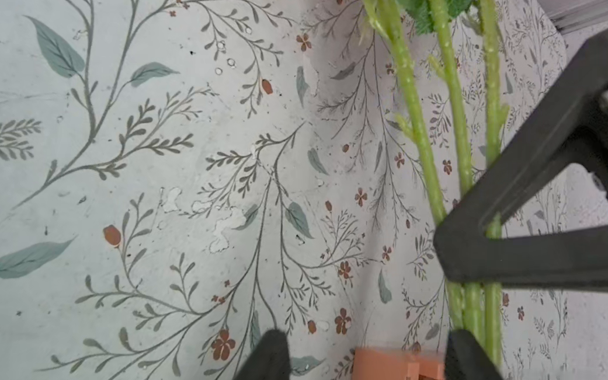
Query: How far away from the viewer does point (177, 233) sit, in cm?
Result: Depth: 26.1 cm.
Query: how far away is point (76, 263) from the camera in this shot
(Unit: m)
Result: 0.234 m, roughly.
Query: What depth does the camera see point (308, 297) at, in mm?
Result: About 309 mm.
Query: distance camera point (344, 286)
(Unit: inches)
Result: About 13.0 in.
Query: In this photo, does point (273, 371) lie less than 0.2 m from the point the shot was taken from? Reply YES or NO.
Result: YES.
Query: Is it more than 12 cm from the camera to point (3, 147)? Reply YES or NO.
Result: YES.
